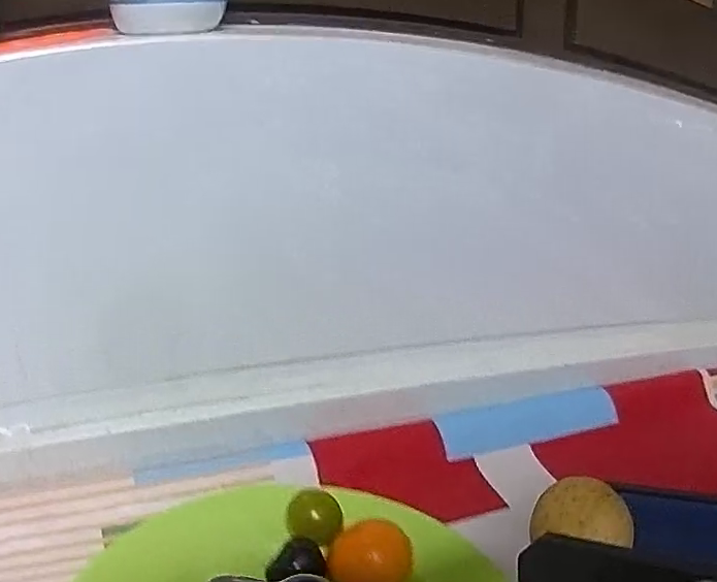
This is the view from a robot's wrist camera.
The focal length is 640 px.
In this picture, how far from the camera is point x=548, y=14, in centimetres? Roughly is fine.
Around 42 centimetres.

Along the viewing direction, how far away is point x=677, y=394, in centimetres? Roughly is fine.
It's roughly 48 centimetres from the lens.

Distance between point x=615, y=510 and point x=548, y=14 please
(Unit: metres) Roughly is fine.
It's about 0.39 metres.

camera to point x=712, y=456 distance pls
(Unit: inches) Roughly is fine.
Maybe 17 inches.

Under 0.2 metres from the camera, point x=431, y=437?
No.

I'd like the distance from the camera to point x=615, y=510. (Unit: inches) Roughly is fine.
Close to 6 inches.

